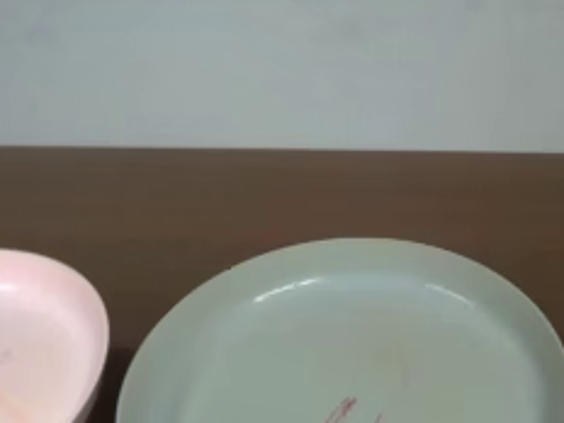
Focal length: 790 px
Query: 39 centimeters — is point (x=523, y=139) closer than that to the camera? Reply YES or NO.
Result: NO
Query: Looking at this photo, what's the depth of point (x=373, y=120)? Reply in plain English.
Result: Estimated at 63.1 centimeters.
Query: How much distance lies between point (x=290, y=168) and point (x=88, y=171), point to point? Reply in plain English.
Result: Close to 15.9 centimeters.
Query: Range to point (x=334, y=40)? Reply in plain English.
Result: It's about 60.7 centimeters away.
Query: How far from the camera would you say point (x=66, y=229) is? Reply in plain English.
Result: 55.4 centimeters, roughly.
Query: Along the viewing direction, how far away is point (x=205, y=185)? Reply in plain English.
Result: Estimated at 60.4 centimeters.
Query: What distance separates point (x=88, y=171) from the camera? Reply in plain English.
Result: The camera is 64.3 centimeters from point (x=88, y=171).
